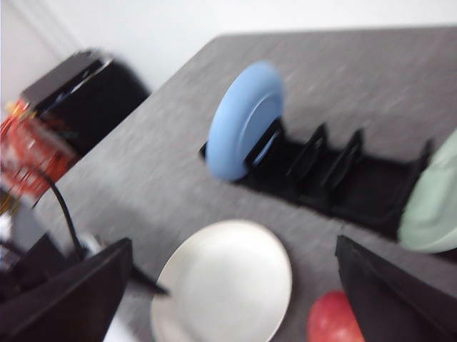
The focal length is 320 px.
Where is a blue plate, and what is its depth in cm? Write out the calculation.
Location: (251, 103)
Edge pixels: (212, 173), (274, 68)
Apparent span = √((274 - 212)² + (173 - 68)²) = 122 px
True span ≈ 17.9 cm
Distance from the camera = focal length × true span / apparent span = 320 × 17.9 / 122 = 47.0 cm
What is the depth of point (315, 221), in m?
0.462
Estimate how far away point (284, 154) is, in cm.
55.9
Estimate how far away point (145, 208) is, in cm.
63.7
